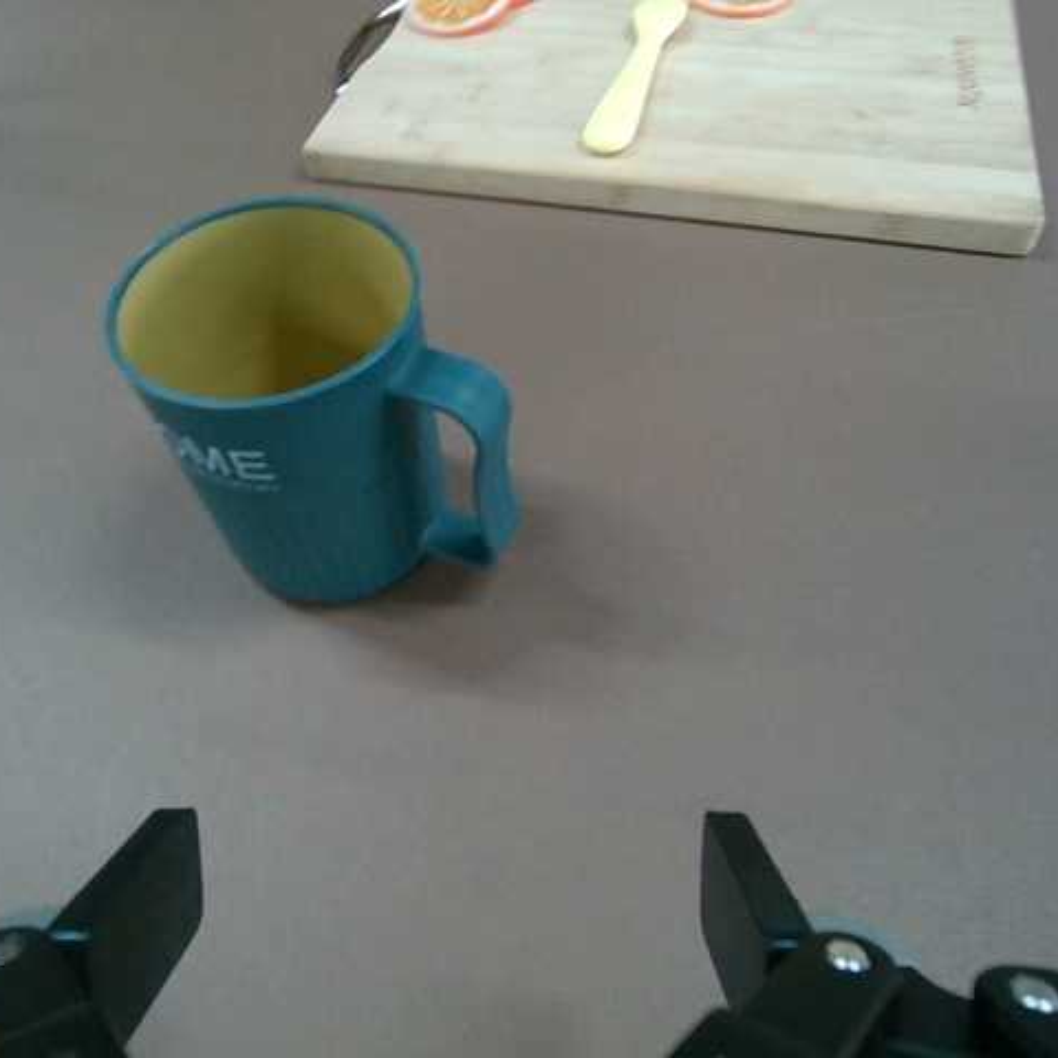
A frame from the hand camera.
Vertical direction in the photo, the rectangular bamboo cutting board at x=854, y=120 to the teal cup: down.
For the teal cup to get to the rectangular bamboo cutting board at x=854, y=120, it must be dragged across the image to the right.
